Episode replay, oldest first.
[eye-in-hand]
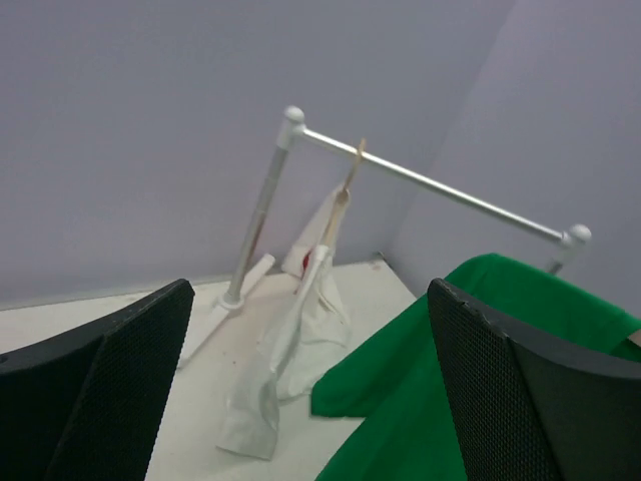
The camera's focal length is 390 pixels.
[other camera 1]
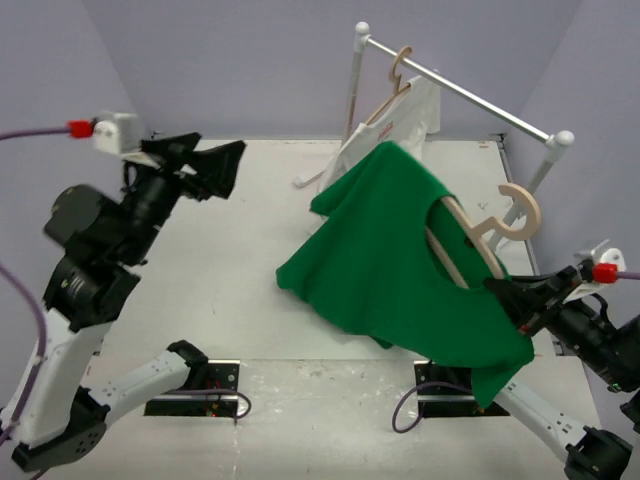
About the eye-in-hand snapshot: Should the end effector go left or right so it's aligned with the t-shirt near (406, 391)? Right.
